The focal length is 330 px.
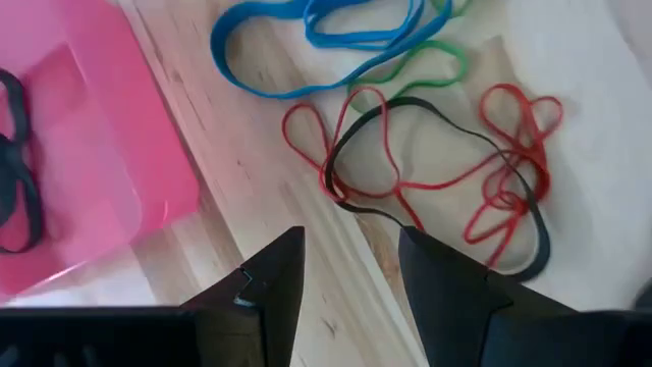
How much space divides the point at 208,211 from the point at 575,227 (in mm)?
236

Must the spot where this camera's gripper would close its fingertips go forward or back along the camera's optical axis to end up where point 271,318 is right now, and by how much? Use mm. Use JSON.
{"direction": "back", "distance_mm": 46}

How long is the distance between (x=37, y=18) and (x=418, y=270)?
0.31 m

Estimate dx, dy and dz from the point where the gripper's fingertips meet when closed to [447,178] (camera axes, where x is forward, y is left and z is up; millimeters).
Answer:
(91, -63, 24)

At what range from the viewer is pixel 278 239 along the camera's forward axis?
0.09 metres

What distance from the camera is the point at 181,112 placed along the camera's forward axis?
24.1 cm

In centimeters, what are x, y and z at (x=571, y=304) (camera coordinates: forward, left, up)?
(19.0, -14.1, -6.9)

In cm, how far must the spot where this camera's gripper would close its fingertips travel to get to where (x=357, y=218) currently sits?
10.8

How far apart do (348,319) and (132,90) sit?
21.1 cm

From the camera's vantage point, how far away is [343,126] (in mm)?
214

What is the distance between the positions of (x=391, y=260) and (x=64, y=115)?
0.922 feet

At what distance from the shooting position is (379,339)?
0.721 feet

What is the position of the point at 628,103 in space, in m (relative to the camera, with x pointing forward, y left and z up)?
(0.176, -0.161, 0.045)

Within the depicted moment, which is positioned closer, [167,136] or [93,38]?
[93,38]

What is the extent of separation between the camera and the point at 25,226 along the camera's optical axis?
280mm

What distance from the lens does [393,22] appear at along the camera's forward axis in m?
0.20

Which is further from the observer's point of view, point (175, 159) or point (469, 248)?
point (175, 159)

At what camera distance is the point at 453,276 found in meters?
0.07

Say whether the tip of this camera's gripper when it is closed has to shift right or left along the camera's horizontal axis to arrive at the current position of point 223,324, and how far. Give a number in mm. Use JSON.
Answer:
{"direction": "left", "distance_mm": 23}

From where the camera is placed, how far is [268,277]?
0.07 metres

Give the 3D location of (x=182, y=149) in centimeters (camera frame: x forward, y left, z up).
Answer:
(24.2, 10.7, 2.7)

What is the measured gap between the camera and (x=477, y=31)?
0.19 meters

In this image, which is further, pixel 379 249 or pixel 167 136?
pixel 167 136

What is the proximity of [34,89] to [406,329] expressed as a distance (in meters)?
0.35

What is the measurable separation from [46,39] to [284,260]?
0.982ft
